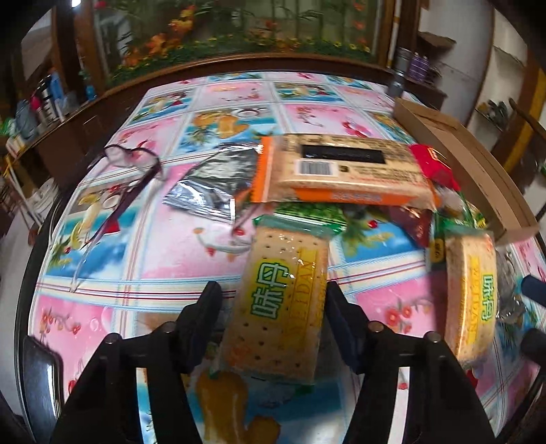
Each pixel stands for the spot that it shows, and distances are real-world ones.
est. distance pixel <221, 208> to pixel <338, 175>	3 in.
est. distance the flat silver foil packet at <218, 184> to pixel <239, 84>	14 in.
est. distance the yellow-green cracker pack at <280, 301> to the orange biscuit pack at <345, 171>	3 in.
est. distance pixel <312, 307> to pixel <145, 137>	12 in.
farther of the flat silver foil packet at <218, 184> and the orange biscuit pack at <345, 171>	The flat silver foil packet.
